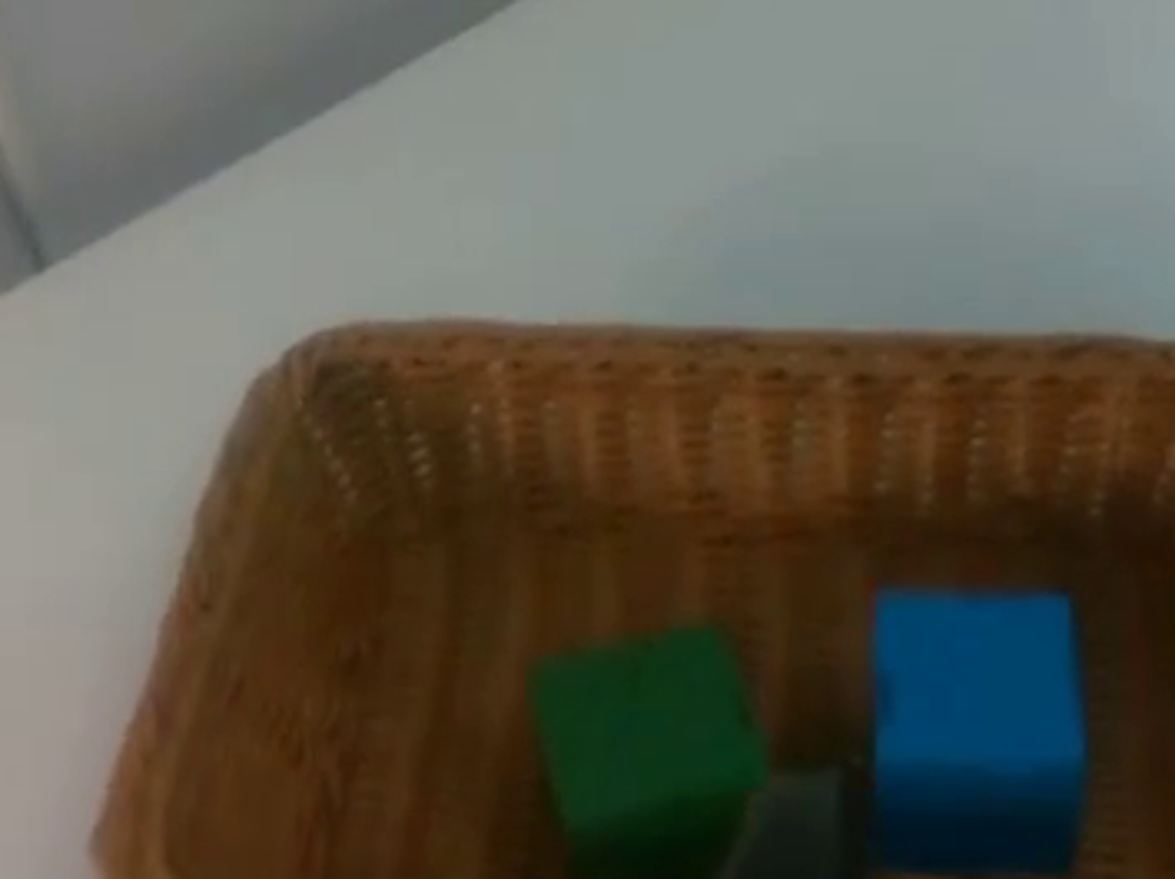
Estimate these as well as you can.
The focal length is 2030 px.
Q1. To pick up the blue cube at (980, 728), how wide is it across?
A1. 4.9 cm

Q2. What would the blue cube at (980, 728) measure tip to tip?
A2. I'd guess 6.9 cm.

